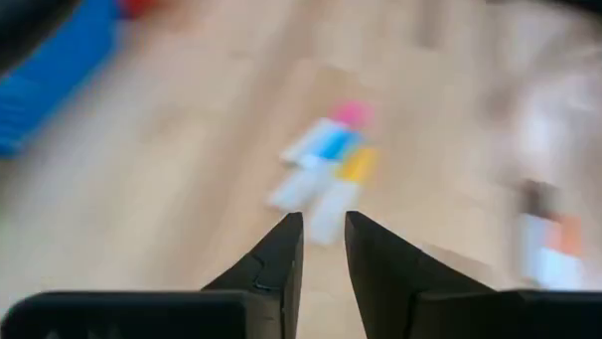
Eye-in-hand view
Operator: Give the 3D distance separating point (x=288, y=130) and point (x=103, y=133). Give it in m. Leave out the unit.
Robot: 0.130
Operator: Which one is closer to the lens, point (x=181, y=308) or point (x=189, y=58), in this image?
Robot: point (x=181, y=308)
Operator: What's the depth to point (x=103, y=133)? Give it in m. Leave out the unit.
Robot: 0.219
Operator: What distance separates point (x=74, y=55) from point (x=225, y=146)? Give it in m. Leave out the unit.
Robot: 0.113
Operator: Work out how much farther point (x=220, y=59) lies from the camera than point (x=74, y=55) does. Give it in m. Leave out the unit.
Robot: 0.070
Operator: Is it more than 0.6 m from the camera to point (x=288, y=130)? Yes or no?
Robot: No.
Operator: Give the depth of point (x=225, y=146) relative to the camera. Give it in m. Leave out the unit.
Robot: 0.232
